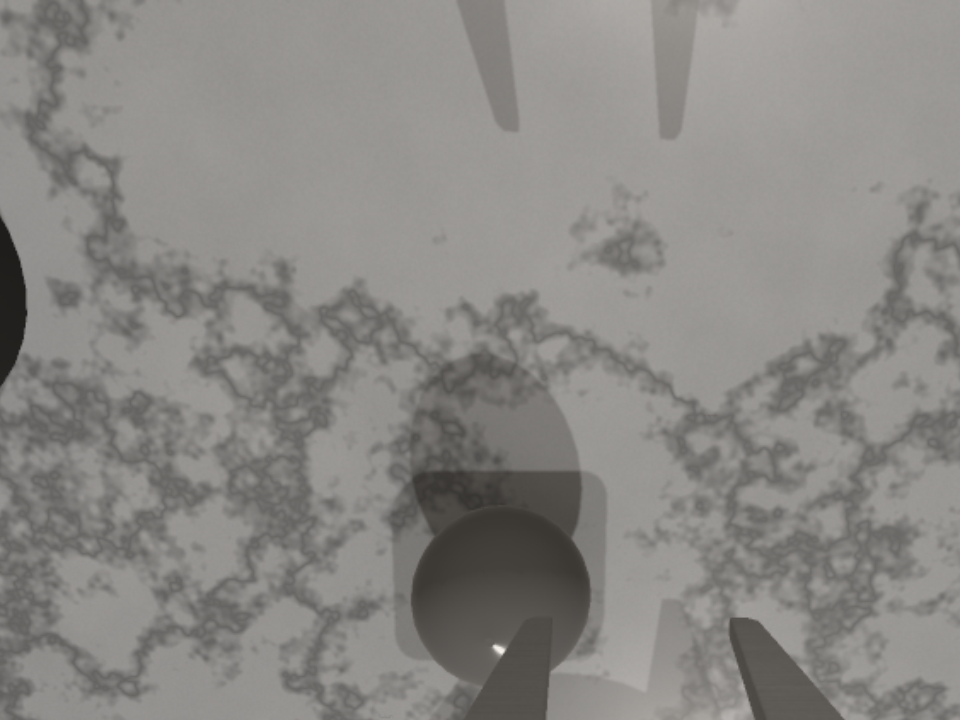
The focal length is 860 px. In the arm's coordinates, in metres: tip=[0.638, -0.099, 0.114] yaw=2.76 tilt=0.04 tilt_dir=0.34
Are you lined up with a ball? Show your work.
Ball: pixel (497, 589)
Spot straight below the gripper: (632, 473)
Error right in the image ≈ -0.030 m
Error up in the image ≈ -0.012 m
Image right, in the arm's axes = (cos(yaw), sin(yaw)) = (cos(2.76), sin(2.76)) = (-0.928, 0.372)
Image up, in the arm's axes = (-sin(yaw), cos(yaw)) = (-0.372, -0.928)
Move = error right · image right + error up · image up = -0.030 · (-0.928, 0.372) + (-0.012) · (-0.372, -0.928) = (0.032, 0.000) m
Goal = tip + move = (0.638, -0.099) + (0.032, 0.000) = (0.670, -0.099) m
Length of the move = √(0.032² + 0.000²) = 0.032 m
Lined up (within 0.02 m)? 0.032 ≥ 0.02, so no
